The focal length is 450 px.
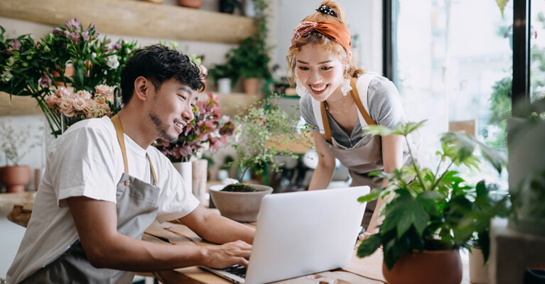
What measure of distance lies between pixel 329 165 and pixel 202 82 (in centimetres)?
71

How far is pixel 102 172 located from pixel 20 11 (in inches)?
122

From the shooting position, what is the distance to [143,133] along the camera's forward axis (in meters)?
1.41

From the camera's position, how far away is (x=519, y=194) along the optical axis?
0.67m

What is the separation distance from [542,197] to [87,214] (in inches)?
38.9

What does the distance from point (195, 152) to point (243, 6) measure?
3718 millimetres

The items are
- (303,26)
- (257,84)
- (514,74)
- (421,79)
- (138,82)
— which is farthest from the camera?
(257,84)

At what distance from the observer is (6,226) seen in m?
3.38

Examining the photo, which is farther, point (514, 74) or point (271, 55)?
point (271, 55)

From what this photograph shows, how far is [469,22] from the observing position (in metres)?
3.41

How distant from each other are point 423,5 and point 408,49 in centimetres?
39

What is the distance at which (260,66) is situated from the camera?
5.19 metres

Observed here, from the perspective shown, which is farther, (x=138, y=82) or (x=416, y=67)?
(x=416, y=67)

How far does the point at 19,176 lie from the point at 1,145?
0.34 meters

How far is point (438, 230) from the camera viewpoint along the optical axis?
38.1 inches

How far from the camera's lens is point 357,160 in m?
1.86

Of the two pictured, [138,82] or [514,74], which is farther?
[514,74]

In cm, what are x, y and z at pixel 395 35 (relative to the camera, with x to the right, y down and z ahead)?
(112, -97, 406)

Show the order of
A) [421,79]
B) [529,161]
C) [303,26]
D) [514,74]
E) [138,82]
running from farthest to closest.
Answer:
[421,79], [514,74], [303,26], [138,82], [529,161]

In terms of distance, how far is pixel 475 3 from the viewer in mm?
3340

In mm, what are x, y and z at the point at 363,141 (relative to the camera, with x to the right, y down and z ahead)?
(361, -1, 1771)

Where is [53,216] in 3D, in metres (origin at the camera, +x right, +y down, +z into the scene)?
(-0.62, 0.21, 1.27)

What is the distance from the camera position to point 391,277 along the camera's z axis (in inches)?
37.0
